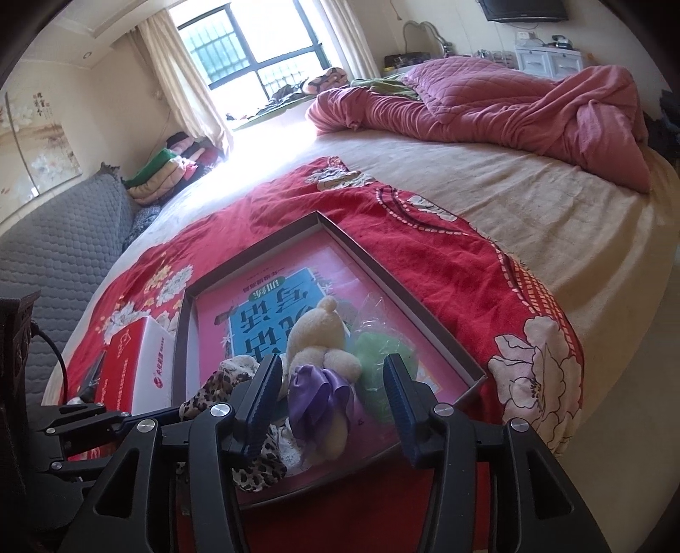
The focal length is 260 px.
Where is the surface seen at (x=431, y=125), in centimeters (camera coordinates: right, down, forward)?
(23.0, -39.8, 50.7)

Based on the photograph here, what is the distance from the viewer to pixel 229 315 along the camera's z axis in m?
0.302

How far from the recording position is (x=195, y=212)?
32.47 inches

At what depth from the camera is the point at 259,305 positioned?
0.295 meters

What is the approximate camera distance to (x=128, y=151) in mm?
1850

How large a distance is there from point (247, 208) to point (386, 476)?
0.590 meters

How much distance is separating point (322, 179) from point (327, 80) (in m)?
2.742

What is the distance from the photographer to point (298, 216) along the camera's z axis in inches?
16.38

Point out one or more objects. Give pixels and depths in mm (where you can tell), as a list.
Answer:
- purple satin bow (315, 402): 112 mm
- clear plastic bag (383, 353)
- bed (553, 203): 239 mm
- shallow grey-rimmed cardboard box lid (383, 273): 225 mm

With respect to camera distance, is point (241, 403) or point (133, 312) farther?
point (133, 312)

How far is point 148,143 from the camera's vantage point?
6.267 feet

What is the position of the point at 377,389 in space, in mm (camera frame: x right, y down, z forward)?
(23, 54, 137)

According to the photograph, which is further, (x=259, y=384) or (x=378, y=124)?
(x=378, y=124)

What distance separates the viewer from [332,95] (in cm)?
84.9

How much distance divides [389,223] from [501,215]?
0.143 meters

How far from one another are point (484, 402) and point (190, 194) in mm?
1552

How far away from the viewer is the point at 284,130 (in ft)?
8.043

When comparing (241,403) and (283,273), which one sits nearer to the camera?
(241,403)
